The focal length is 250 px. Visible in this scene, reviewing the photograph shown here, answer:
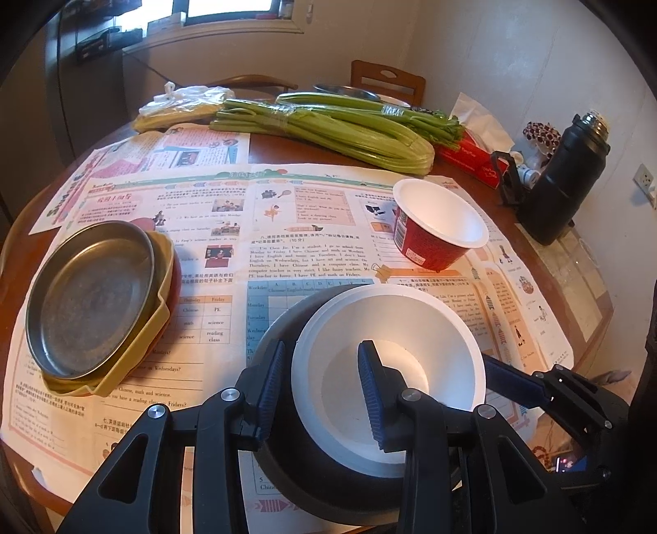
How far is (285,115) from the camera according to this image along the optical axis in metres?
0.341

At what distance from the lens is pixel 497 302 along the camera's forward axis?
0.234m

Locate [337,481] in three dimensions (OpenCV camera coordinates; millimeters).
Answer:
(6, 98, 96)

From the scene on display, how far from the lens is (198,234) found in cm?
22.2

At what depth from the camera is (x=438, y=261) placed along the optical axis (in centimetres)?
22.8

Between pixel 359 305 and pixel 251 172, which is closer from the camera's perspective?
pixel 359 305

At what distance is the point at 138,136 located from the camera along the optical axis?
1.119 ft

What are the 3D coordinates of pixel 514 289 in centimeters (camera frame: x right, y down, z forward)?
(23.9, 1.0, 25.5)

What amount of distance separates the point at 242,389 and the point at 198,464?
0.123ft

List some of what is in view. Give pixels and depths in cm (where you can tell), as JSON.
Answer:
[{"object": "steel bowl", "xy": [283, 329], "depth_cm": 13.9}, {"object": "bench", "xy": [267, 144], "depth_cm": 35.7}, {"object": "white bowl", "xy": [431, 325], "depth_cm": 14.6}, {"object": "newspaper", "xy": [308, 255], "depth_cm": 22.6}, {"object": "red cup", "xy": [427, 247], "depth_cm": 21.6}, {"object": "plates", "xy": [90, 296]}]

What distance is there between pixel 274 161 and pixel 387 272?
0.743ft

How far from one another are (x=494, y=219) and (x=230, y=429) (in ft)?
1.474

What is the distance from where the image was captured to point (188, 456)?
0.363 feet

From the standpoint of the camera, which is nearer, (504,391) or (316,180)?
(504,391)

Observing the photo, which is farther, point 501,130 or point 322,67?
point 322,67

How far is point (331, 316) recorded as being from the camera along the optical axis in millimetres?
129

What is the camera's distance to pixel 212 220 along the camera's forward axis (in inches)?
9.30

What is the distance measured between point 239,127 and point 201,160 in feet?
0.411
